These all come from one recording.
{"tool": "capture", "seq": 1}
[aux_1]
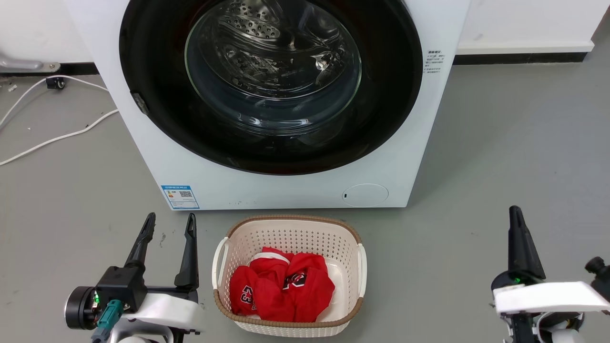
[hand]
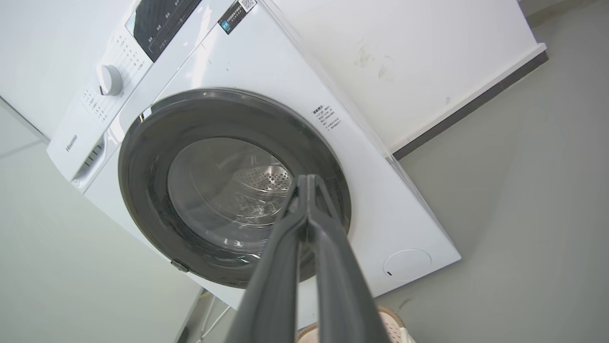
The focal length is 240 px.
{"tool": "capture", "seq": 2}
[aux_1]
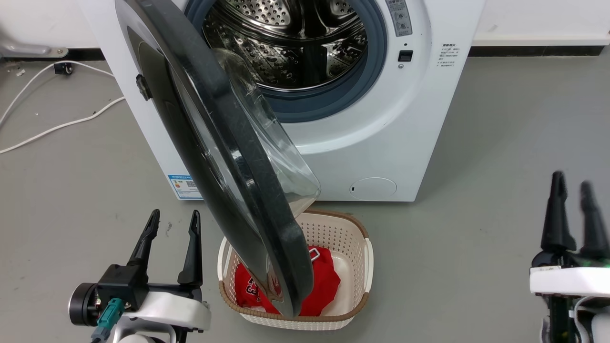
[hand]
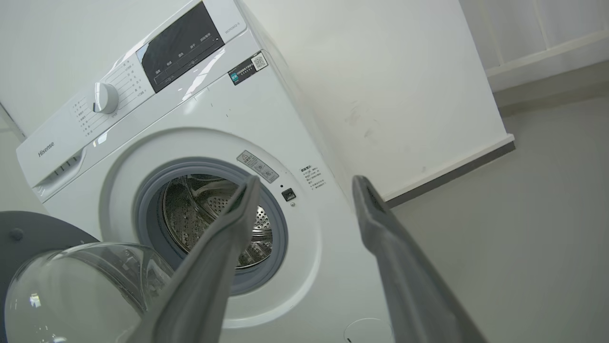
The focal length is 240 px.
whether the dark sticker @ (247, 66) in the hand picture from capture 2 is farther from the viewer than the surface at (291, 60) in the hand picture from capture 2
no
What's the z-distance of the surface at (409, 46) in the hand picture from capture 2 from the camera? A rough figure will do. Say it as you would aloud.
ninety-one centimetres
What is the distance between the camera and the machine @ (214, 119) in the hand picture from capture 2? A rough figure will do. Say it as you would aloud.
forty-two centimetres
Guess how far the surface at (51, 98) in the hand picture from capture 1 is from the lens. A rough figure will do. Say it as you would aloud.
one hundred one centimetres
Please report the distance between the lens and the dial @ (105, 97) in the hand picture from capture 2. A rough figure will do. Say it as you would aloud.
forty-one centimetres
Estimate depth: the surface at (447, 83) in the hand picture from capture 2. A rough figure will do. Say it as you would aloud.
ninety-four centimetres
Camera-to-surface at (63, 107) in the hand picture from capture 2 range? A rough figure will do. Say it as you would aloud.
forty-four centimetres
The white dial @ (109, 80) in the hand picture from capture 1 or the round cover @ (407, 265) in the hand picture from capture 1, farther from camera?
the round cover
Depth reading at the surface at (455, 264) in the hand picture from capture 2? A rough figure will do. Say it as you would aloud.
sixty-nine centimetres
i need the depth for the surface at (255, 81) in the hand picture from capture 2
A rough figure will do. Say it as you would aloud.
thirty-nine centimetres
